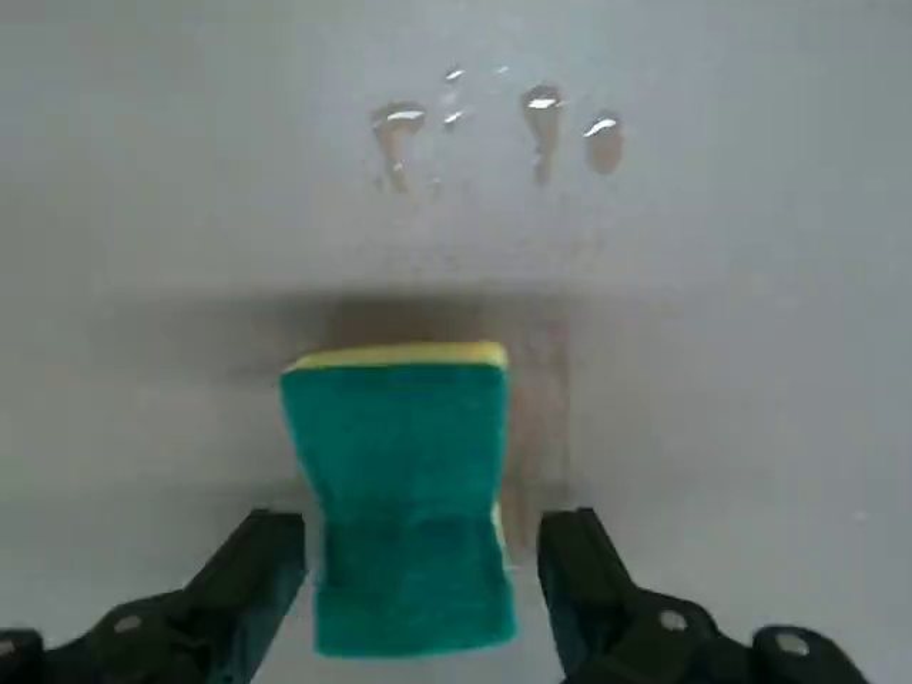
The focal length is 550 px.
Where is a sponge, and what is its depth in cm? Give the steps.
Position in the image: (396, 426)
Endpoints: (392, 347), (410, 656)
Apparent span = sqrt((410 - 392)^2 + (656 - 347)^2) = 310 px
Actual span: about 10.1 cm
Depth = focal length * actual span / apparent span = 550 * 10.1 / 310 = 17.9 cm
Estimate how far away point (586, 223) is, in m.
0.179
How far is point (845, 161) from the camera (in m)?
0.174
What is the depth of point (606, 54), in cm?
16.6
